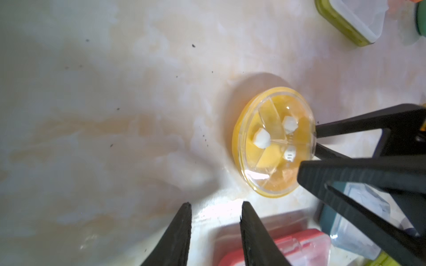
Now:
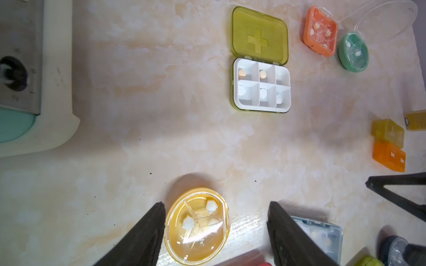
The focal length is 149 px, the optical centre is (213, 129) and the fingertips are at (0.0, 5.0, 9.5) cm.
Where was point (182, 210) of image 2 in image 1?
[253, 123]
